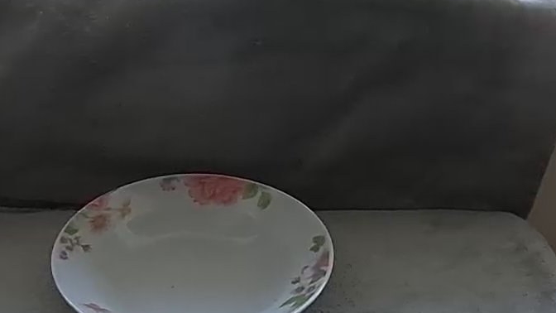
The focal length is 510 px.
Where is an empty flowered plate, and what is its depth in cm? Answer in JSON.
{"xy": [79, 281], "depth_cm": 30.8}
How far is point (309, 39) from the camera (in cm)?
33.8
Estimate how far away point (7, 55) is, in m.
0.335
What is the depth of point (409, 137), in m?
0.376
